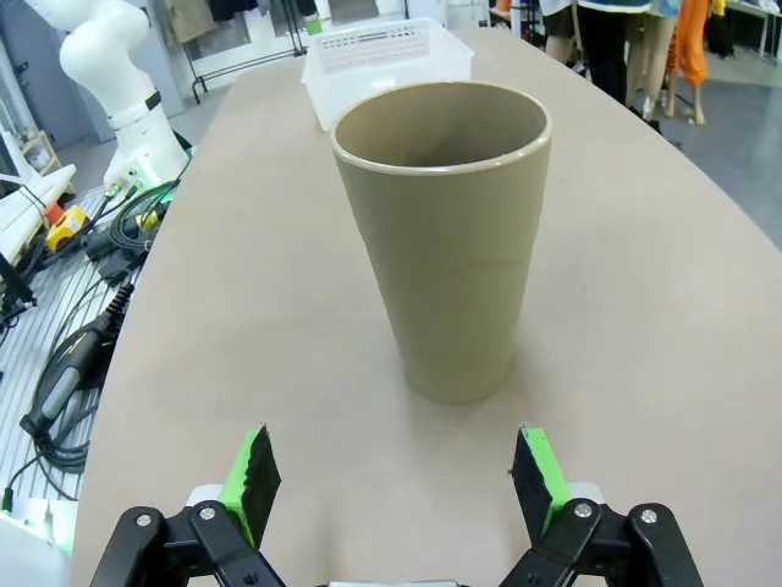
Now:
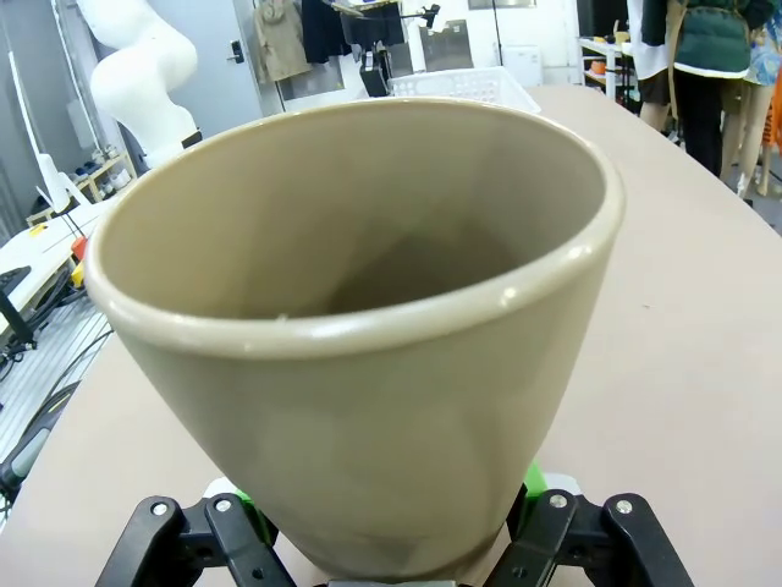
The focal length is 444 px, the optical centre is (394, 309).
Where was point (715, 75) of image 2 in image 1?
[617, 10]
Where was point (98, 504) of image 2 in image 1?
[196, 365]
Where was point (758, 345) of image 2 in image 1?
[644, 200]
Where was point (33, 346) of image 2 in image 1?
[34, 304]
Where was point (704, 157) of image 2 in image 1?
[609, 84]
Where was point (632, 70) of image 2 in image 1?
[537, 6]
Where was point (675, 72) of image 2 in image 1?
[578, 8]
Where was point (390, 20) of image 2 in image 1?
out of view
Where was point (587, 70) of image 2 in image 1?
[491, 7]
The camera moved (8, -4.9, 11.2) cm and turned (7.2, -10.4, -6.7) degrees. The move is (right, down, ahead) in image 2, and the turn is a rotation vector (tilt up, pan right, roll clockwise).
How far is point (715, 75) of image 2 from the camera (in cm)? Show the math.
Match in image 1: (617, 10)
Lens distortion: too large to triangulate
Estimated depth: about 112.4 cm
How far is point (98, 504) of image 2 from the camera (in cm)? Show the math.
Match in image 1: (196, 365)
Lens distortion: too large to triangulate
Estimated depth: about 20.1 cm
